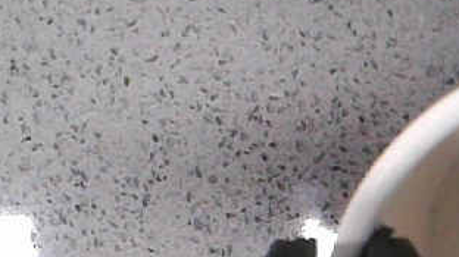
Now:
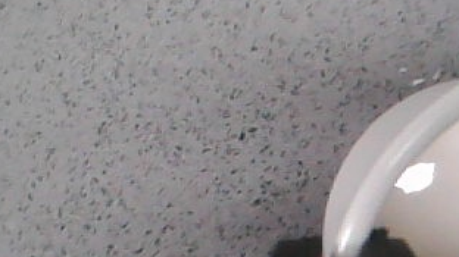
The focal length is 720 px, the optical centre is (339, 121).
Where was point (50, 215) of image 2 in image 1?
[33, 5]
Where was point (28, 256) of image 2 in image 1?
[7, 59]
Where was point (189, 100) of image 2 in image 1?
out of view
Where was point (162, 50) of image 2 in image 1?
out of view
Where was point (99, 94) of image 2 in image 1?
out of view
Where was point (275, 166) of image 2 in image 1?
out of view
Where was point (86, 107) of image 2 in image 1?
out of view
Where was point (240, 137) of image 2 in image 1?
out of view
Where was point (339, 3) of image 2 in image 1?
out of view
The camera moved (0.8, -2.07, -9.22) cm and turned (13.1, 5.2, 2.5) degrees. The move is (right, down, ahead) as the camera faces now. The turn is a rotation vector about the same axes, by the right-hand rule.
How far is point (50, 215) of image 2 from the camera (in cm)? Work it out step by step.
Match in image 1: (33, 5)
Lens distortion: small
Without the rotation = (33, 5) rotated by (-13.1, -5.2, -2.5) degrees = (-46, 185)
Disparity in x = -46 - 50 = -96 px
Pixels from centre = -46 - 339 = -385 px
Depth = (focal length * move right - pixels from centre * move ahead) / disparity = (720 * 0.8 - (-385) * (-9.22)) / (-96) = (576 - 3549.7) / (-96) = -2973.7 / (-96) = 31.0 cm
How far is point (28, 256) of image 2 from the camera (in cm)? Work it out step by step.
Match in image 1: (7, 59)
Lens distortion: small
Without the rotation = (7, 59) rotated by (-13.1, -5.2, -2.5) degrees = (-78, 243)
Disparity in x = -78 - 28 = -106 px
Pixels from centre = -78 - 339 = -417 px
Depth = (focal length * move right - pixels from centre * move ahead) / disparity = (720 * 0.8 - (-417) * (-9.22)) / (-106) = (576 - 3844.74) / (-106) = -3268.74 / (-106) = 30.8 cm
